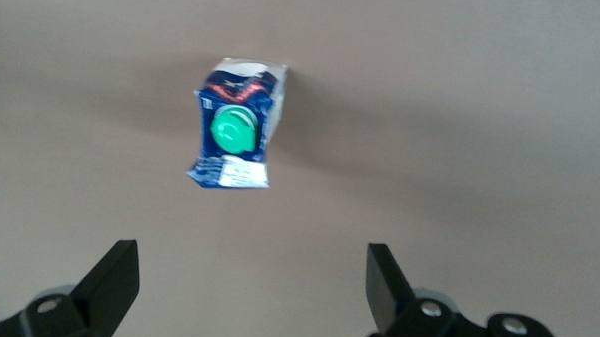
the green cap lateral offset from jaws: 2.3 centimeters to the left
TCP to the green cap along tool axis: 12.2 centimeters
